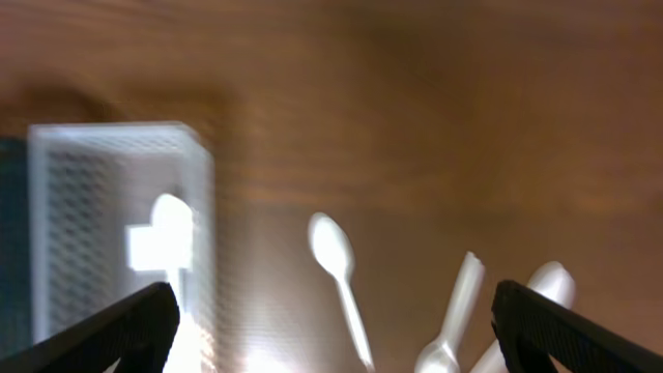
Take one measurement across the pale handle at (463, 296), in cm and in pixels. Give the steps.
True size ≈ 10.3 cm
Opposite edges: (448, 345), (476, 258)
Apparent size = √((476 - 448)² + (345 - 258)²) = 91 px
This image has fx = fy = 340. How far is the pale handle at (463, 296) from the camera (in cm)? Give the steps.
Distance from the camera = focal length · true size / apparent size = 340 · 10.3 / 91 = 38.5 cm
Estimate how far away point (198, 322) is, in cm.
35.8
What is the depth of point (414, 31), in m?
0.38
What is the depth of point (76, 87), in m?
0.35
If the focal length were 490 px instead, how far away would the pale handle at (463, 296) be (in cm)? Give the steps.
Distance from the camera = focal length · true size / apparent size = 490 · 10.3 / 91 = 55.5 cm
